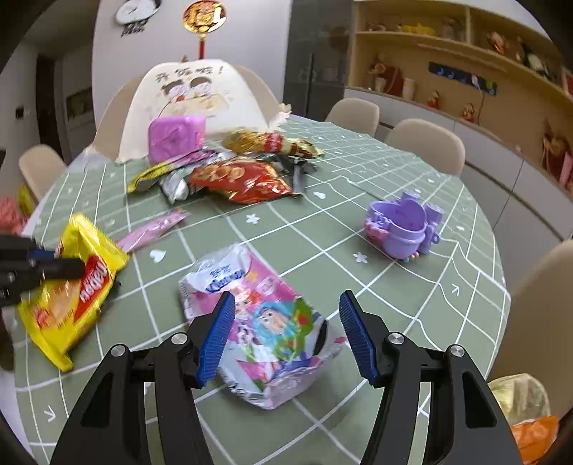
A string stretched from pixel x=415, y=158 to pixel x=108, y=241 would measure 68.2 centimetres.
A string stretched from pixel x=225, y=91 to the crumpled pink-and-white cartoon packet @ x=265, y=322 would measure 53.0 centimetres.
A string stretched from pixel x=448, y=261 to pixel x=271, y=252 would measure 18.9 centimetres.
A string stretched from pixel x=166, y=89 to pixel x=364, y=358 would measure 59.0 centimetres.
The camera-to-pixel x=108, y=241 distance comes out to 14.0 centimetres.
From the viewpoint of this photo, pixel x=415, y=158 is 52.3 centimetres away.
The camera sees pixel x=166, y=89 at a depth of 37.2 centimetres.
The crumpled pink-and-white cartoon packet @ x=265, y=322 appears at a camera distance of 12.0 centimetres.
